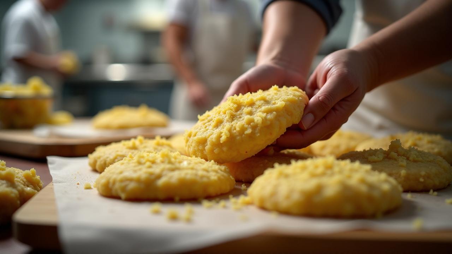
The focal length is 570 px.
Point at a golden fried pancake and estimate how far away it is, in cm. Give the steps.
Pixel: (326, 189)
Edges: (249, 187), (401, 191)
Span in the image = √((401 - 249)² + (191 - 187)²) = 152 px
Real span ≈ 14.0 cm
Depth = focal length × real span / span in the image = 570 × 14.0 / 152 = 52.5 cm
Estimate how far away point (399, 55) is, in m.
0.705
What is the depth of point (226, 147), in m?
0.615
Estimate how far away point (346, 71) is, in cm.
64.0
